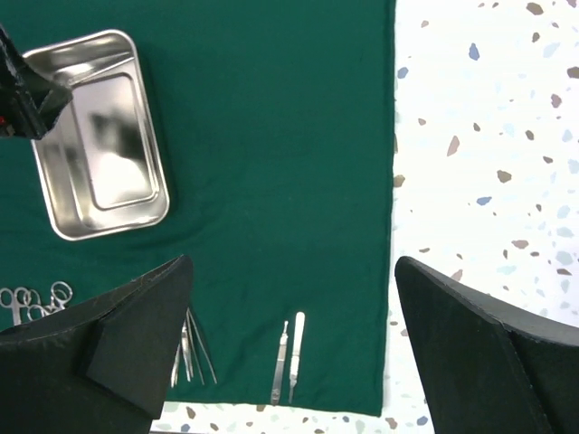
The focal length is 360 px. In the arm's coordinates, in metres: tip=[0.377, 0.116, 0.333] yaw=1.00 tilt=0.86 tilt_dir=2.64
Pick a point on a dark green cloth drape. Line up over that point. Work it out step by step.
Dark green cloth drape: at (270, 90)
Where the gripper would land: (316, 231)
Gap right in the picture: about -0.059 m
Gap up in the picture: about 0.182 m
Picture right, in the arm's axes = (cos(yaw), sin(yaw)) = (cos(1.00), sin(1.00)) = (0.540, 0.841)
Picture up, in the arm's axes = (-sin(yaw), cos(yaw)) = (-0.841, 0.540)
Move = gap right * picture right + gap up * picture up = -0.059 * (0.540, 0.841) + 0.182 * (-0.841, 0.540) = (-0.185, 0.049) m
Goal = tip + move = (0.377, 0.116) + (-0.185, 0.049) = (0.192, 0.165) m
Distance to move = sqrt((-0.185)^2 + 0.049^2) = 0.191 m
Lined up to begin with (within 0.02 m)? 0.191 >= 0.02, so no
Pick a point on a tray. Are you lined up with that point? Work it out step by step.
Tray: at (103, 183)
Where the gripper would land: (316, 231)
Gap right in the picture: about -0.291 m
Gap up in the picture: about 0.068 m
Picture right, in the arm's axes = (cos(yaw), sin(yaw)) = (cos(1.00), sin(1.00)) = (0.540, 0.841)
Picture up, in the arm's axes = (-sin(yaw), cos(yaw)) = (-0.841, 0.540)
Move = gap right * picture right + gap up * picture up = -0.291 * (0.540, 0.841) + 0.068 * (-0.841, 0.540) = (-0.214, -0.208) m
Goal = tip + move = (0.377, 0.116) + (-0.214, -0.208) = (0.163, -0.092) m
Distance to move = sqrt((-0.214)^2 + (-0.208)^2) = 0.298 m
Lined up (within 0.02 m)? 0.298 >= 0.02, so no
